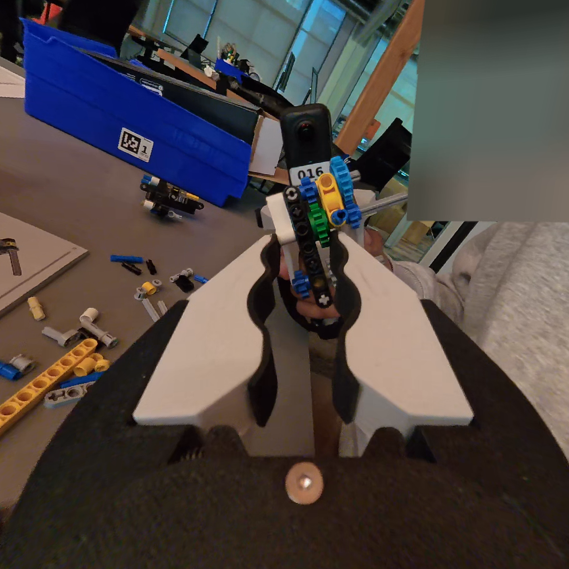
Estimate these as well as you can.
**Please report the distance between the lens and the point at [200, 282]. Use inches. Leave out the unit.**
12.1

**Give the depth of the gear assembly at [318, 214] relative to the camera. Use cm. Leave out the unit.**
14.2

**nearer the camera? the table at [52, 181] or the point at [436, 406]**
point at [436, 406]

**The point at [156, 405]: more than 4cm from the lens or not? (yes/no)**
yes

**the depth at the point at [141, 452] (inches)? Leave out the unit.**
2.4

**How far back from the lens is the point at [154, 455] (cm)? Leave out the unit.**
6.1

